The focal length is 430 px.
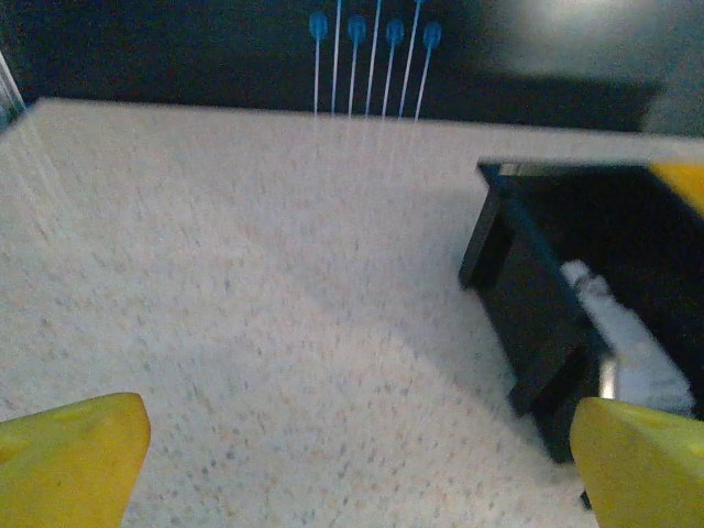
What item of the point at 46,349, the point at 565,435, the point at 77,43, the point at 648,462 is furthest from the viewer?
the point at 77,43

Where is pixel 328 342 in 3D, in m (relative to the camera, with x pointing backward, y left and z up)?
(-0.251, 0.014, -0.046)

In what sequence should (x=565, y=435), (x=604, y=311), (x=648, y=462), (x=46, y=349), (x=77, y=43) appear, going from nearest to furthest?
1. (x=648, y=462)
2. (x=565, y=435)
3. (x=46, y=349)
4. (x=604, y=311)
5. (x=77, y=43)

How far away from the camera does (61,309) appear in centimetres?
25.1

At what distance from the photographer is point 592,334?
0.17 m

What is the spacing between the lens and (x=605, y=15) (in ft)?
1.36

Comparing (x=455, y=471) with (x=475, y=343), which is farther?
(x=475, y=343)

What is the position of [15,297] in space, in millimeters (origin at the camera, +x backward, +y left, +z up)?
(-254, 202, -21)

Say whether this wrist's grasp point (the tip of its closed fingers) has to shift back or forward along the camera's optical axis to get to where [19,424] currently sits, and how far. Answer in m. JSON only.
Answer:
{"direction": "back", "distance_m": 0.018}

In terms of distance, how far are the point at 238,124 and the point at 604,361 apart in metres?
0.38

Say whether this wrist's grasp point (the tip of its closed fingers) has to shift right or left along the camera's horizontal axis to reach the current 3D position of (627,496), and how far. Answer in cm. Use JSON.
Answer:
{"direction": "right", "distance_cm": 4.8}

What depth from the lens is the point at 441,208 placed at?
0.36 m

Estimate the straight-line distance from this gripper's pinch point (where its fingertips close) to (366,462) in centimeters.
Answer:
12.6

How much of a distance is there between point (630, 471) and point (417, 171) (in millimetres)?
343

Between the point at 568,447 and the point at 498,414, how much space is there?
37 millimetres

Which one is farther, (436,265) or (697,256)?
(436,265)

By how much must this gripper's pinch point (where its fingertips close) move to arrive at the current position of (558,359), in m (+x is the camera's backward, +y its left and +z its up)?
(-0.097, -0.091, -0.008)

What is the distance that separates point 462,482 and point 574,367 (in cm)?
7.5

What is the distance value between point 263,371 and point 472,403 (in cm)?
11.5

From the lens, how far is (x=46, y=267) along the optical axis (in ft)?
0.90

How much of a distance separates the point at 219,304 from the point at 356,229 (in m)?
0.12

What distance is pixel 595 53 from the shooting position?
43.7 centimetres

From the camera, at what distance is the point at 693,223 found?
0.24 m

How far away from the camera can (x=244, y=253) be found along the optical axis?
0.978 feet

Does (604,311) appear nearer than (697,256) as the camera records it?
No

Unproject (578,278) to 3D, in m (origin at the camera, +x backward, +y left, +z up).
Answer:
(-0.298, -0.158, -0.011)

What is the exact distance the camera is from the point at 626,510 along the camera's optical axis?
0.249 feet
